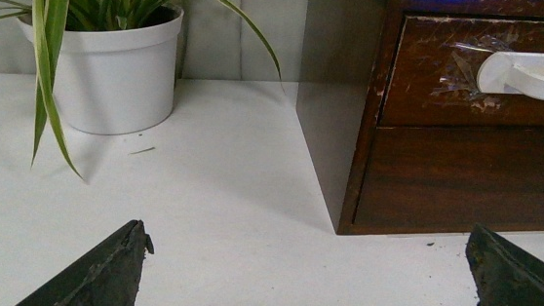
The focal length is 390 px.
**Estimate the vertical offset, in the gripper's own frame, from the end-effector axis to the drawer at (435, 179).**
98 millimetres down

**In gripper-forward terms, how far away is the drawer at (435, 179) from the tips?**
180 millimetres

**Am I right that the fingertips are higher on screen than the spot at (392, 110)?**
no

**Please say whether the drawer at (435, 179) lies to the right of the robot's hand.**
yes

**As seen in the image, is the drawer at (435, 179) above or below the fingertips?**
above

